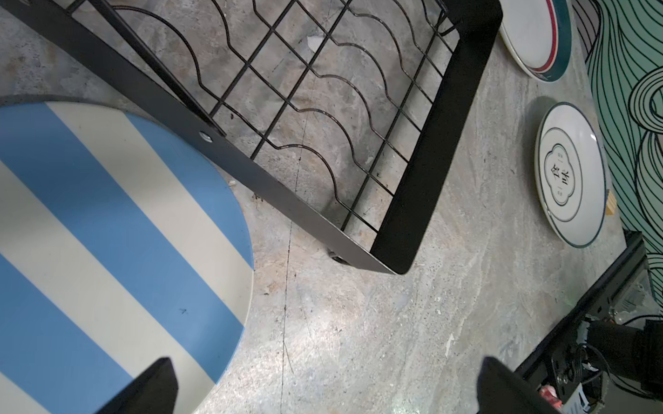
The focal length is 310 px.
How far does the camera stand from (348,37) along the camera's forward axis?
0.286 meters

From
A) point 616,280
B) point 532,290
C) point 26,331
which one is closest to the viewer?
point 26,331

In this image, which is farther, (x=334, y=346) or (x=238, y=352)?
(x=334, y=346)

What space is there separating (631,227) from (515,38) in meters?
0.472

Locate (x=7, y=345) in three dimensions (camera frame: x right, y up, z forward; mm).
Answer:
(-172, -68, 167)

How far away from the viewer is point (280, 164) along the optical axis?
0.824ft

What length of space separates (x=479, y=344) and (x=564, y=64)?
0.408 meters

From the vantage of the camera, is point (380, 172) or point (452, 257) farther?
point (452, 257)

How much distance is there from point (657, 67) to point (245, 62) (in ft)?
2.365

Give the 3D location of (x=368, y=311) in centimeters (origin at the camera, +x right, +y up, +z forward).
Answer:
(3.4, -8.9, 29.2)

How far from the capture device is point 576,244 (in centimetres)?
47.3

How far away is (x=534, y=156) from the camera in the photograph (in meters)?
0.454

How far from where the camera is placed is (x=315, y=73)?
0.250 meters

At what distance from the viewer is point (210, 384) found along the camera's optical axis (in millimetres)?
212

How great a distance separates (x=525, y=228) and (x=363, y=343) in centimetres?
28.8

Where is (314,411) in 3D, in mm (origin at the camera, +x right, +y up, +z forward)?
(-14, -153, 260)

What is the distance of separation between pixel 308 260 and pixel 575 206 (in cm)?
46.6

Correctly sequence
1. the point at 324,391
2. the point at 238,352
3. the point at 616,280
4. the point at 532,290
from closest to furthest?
1. the point at 238,352
2. the point at 324,391
3. the point at 532,290
4. the point at 616,280

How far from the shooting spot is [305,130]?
0.261m

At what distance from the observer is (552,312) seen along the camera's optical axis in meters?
0.451

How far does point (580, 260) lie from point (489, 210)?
0.238 m

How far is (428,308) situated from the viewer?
33.1 cm

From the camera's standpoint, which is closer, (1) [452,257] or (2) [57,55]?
(2) [57,55]
